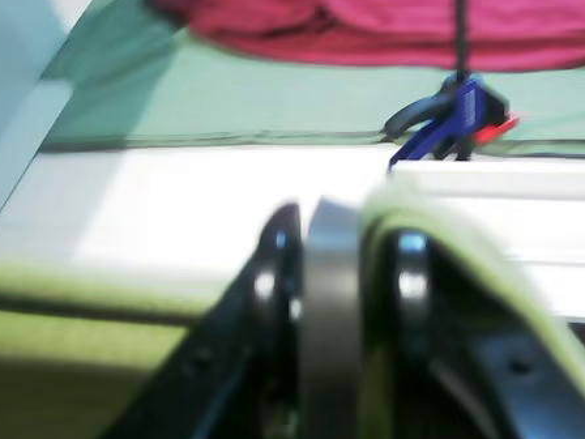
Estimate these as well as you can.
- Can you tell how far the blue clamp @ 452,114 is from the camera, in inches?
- 29.6 inches
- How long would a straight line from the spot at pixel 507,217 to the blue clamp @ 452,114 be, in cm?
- 12.8 centimetres
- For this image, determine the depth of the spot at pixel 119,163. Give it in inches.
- 34.2 inches
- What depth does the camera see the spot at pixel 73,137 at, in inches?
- 35.4 inches
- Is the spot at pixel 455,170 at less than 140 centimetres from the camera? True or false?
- True
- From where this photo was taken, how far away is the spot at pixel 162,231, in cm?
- 77.4 centimetres
